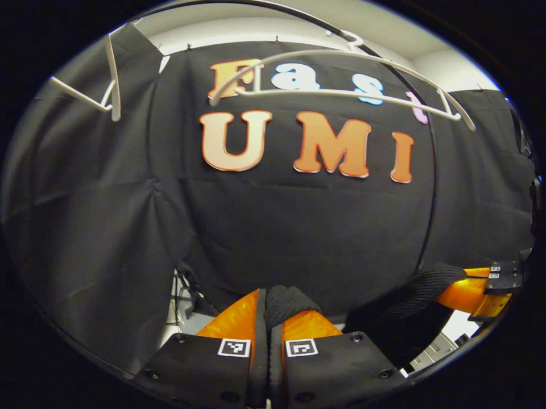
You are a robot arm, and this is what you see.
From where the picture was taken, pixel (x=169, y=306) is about seventy-six centimetres away.
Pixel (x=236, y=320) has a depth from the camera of nine centimetres.
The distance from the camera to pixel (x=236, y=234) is seventy-seven centimetres.
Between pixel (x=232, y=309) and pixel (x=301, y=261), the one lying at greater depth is pixel (x=301, y=261).
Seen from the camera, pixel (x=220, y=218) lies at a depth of seventy-six centimetres.
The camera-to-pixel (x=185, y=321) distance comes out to eighty-two centimetres.
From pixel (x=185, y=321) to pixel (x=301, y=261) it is eighty-eight centimetres.
